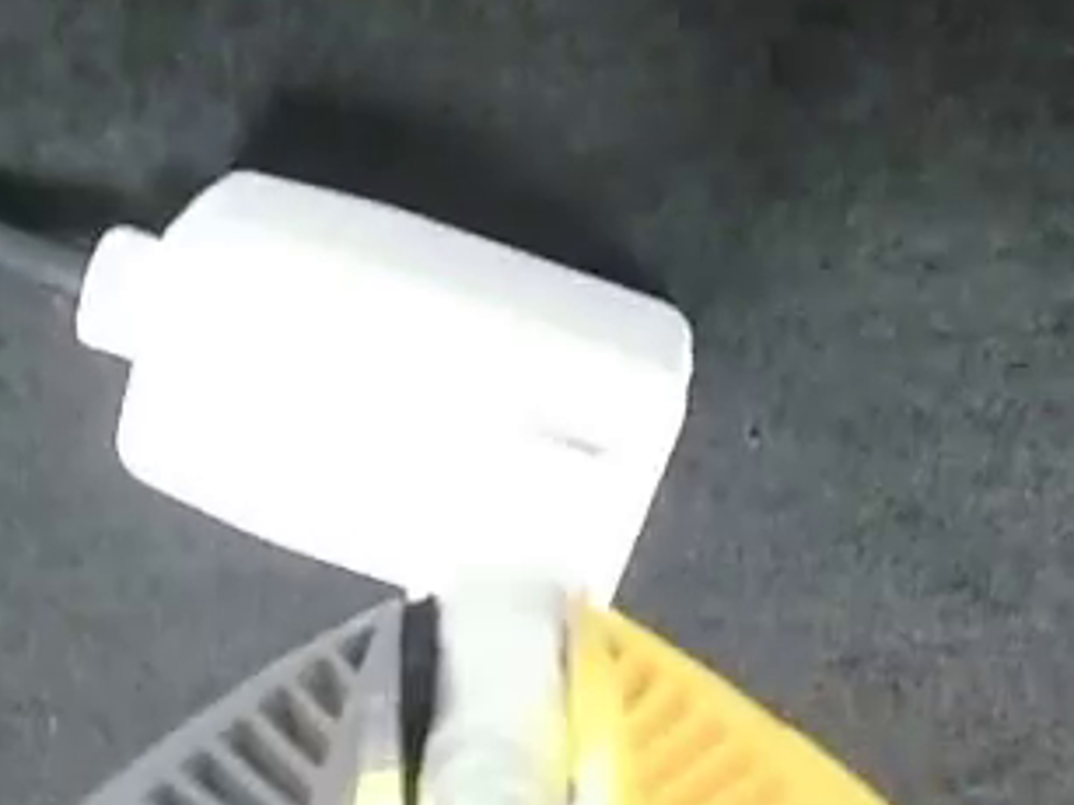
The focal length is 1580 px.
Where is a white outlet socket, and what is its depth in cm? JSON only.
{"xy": [393, 404], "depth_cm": 14.9}
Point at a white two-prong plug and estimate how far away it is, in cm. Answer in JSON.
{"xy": [491, 792], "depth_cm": 11.7}
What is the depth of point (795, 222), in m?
0.160
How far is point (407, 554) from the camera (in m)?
0.152
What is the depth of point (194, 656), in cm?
18.7
